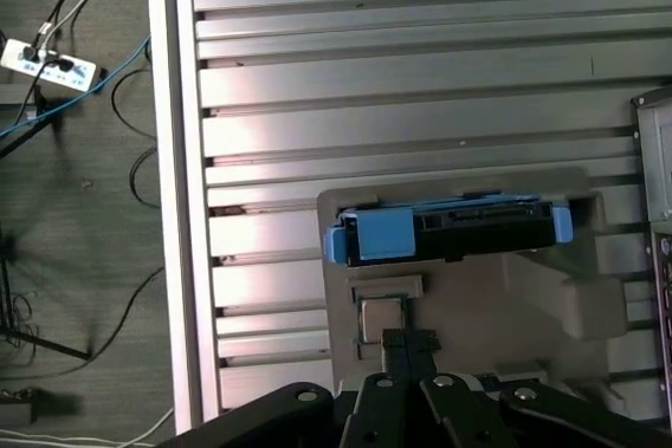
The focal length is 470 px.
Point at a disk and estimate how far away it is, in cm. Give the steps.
Pixel: (444, 231)
Edges: (324, 241), (571, 217)
Apparent span = √((571 - 324)² + (241 - 217)²) = 248 px
Actual span ≈ 11.4 cm
Distance from the camera = focal length × actual span / apparent span = 470 × 11.4 / 248 = 21.6 cm
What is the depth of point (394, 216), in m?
0.219
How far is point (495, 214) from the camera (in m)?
0.225
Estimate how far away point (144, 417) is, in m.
1.182
